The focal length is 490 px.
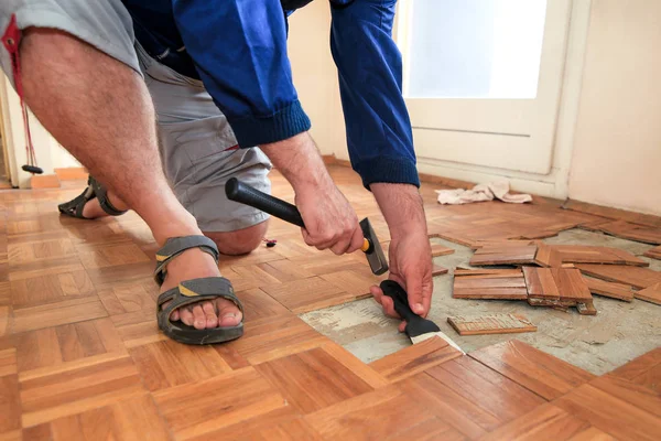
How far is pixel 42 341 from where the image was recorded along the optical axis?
0.68m

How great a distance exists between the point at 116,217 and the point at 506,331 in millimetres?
1205

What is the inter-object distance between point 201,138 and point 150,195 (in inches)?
15.1

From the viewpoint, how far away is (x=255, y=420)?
509 millimetres

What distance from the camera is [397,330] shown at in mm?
741

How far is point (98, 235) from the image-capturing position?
1.28m

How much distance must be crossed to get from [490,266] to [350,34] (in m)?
0.55

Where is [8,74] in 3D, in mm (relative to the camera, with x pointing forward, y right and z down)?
(719, -476, -216)

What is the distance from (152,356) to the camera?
637 mm

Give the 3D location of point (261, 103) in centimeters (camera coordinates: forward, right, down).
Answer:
(58, -8, -14)

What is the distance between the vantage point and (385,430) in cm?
49

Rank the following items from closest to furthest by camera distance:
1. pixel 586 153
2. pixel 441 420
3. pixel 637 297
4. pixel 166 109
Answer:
1. pixel 441 420
2. pixel 637 297
3. pixel 166 109
4. pixel 586 153

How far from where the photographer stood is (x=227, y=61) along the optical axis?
582mm

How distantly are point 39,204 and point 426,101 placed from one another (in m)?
1.56

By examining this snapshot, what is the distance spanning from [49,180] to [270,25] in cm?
173

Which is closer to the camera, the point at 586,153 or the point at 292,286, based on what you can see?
the point at 292,286

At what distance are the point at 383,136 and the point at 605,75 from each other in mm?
1006

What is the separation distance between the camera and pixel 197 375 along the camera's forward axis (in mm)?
591

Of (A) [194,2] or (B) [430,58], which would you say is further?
(B) [430,58]

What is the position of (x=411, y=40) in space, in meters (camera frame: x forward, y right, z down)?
(2.24, 0.37, -0.83)

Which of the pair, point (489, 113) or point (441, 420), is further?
point (489, 113)

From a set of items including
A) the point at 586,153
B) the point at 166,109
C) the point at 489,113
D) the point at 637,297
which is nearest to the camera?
the point at 637,297

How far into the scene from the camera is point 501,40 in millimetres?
1811
